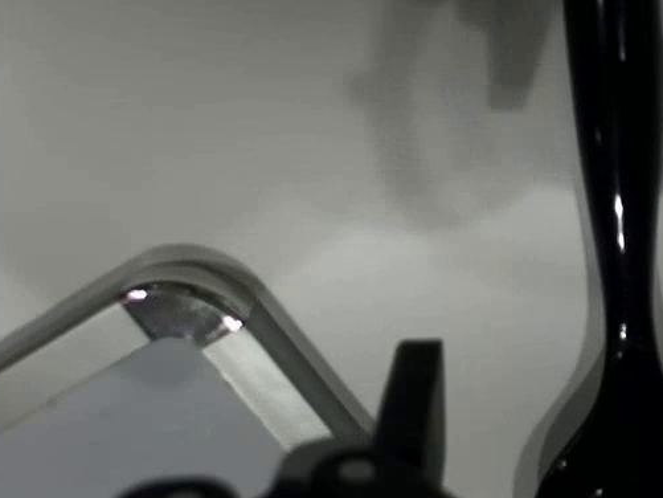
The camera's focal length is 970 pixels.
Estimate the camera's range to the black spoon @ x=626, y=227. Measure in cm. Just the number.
21.7
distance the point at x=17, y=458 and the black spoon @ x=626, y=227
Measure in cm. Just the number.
16.2
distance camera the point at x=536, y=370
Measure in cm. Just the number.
24.2
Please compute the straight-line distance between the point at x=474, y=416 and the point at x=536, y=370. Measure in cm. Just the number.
2.1
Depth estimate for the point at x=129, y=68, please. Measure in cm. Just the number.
22.6
